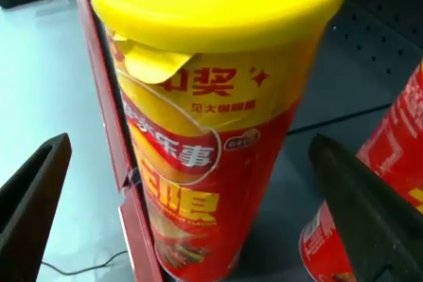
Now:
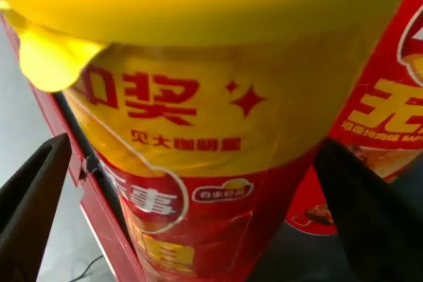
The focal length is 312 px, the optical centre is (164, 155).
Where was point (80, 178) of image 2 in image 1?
[124, 185]
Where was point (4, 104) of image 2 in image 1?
[66, 88]
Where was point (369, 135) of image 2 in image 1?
hidden
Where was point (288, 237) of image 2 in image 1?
out of view
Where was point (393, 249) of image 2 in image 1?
on the gripper
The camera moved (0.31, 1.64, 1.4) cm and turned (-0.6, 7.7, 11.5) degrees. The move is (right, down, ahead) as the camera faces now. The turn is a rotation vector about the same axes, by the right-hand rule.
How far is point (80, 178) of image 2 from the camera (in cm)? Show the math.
In image 1: (124, 185)
Lens distortion: small
With the camera's turn undone = (124, 185) rotated by (0.6, -7.7, -11.5) degrees = (87, 194)
Parallax in y = 194 − 178 = 16 px
Pixels from centre = 194 − 155 = 39 px
Depth = (focal length × move down − pixels from centre × move ahead) / parallax = (312 × 1.64 − 39 × 1.4) / 16 = (511.68 − 54.6) / 16 = 457.08 / 16 = 28.6 cm
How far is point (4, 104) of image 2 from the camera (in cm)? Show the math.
In image 1: (66, 88)
Lens distortion: small
With the camera's turn undone = (66, 88) rotated by (0.6, -7.7, -11.5) degrees = (5, 107)
Parallax in y = 107 − 104 = 3 px, too small to triangulate
Depth ≈ 170.5 cm
